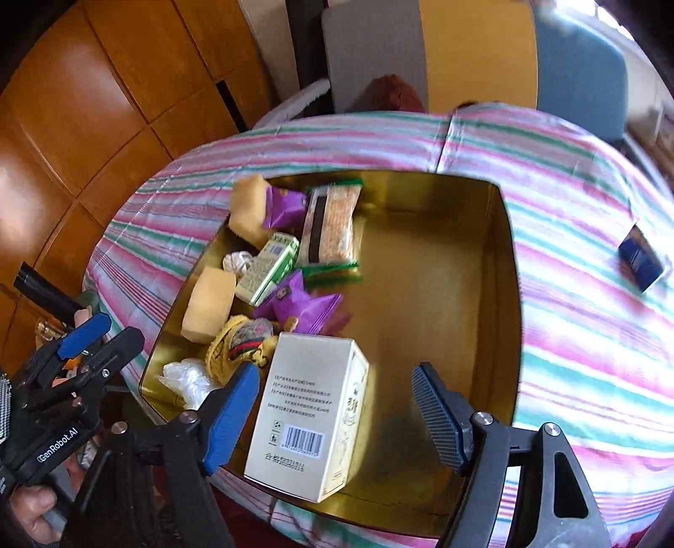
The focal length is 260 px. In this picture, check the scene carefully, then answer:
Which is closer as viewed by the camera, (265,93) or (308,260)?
(308,260)

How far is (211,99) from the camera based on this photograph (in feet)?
2.661

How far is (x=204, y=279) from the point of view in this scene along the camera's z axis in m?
0.203

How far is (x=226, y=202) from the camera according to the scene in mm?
381

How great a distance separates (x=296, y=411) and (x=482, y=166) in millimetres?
365

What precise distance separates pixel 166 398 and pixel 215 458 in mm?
192

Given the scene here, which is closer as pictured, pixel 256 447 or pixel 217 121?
pixel 256 447

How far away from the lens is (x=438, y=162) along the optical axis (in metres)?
0.306

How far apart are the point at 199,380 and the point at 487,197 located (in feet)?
1.016

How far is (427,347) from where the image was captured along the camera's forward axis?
193 mm

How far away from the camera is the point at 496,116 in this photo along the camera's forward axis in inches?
12.09

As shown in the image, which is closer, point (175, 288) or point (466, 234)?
point (466, 234)

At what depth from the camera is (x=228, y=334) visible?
190 millimetres

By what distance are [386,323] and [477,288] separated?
0.089 meters

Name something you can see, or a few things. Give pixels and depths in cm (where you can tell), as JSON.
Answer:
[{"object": "snack bar pack", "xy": [333, 226], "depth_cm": 23.2}, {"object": "dark blue small box", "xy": [643, 257]}, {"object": "gold tin box", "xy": [497, 270], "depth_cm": 19.3}, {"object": "green-and-white carton", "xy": [270, 268], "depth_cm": 22.3}, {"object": "barcode", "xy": [303, 441], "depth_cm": 12.5}]

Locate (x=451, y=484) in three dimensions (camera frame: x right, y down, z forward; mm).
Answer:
(82, 133, 132)

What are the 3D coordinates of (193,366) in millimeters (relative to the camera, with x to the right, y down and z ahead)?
(-125, 63, 198)

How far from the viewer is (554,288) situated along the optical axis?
0.602ft
